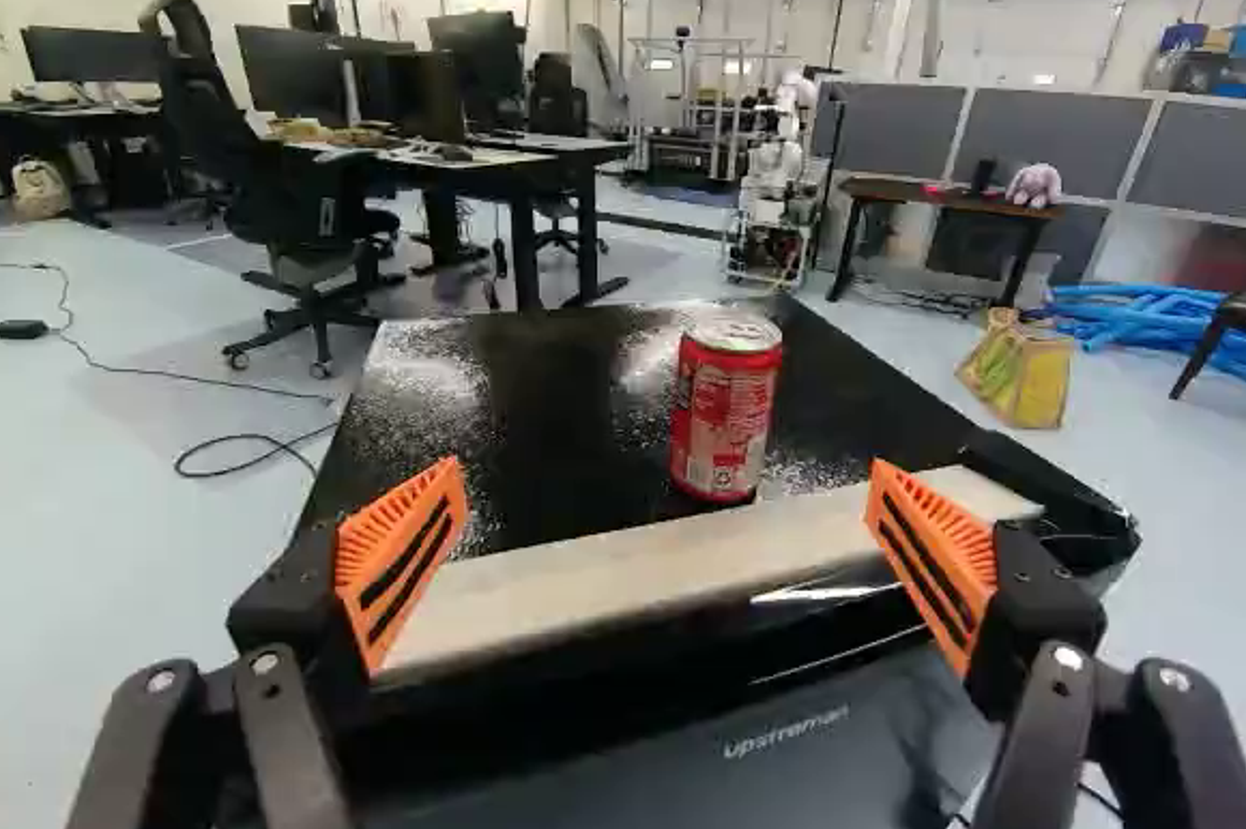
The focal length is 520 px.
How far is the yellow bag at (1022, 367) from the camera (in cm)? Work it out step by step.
True size ≈ 37.8 cm
Opposite edges: (998, 417), (1043, 327)
Size in the image = √((1043 − 998)² + (417 − 327)²) = 101 px
Depth = focal length × true size ÷ size in the image = 520 × 37.8 ÷ 101 = 194.6 cm
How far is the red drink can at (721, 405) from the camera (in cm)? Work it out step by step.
True size ≈ 5.5 cm
Opposite edges: (673, 400), (771, 411)
Size in the image = √((771 − 673)² + (411 − 400)²) = 99 px
Depth = focal length × true size ÷ size in the image = 520 × 5.5 ÷ 99 = 28.9 cm
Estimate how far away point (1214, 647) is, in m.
1.13
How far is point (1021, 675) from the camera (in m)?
0.11
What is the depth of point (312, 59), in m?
2.30
